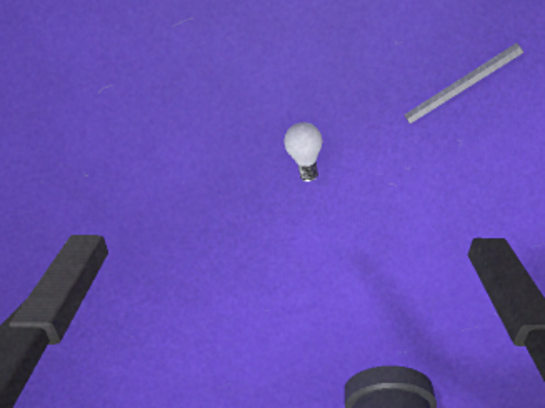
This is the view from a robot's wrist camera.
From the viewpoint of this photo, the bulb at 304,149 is 24 cm away.
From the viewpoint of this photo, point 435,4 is 20 cm away.
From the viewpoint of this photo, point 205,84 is 24 cm away.
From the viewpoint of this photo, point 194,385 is 45 cm away.
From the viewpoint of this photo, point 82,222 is 32 cm away.
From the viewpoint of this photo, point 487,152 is 25 cm away.
